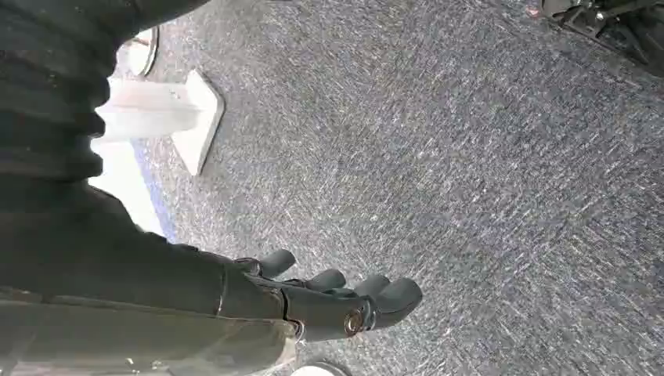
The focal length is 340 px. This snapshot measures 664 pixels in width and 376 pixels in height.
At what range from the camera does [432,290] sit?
2.523 feet

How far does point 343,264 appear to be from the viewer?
0.94 metres
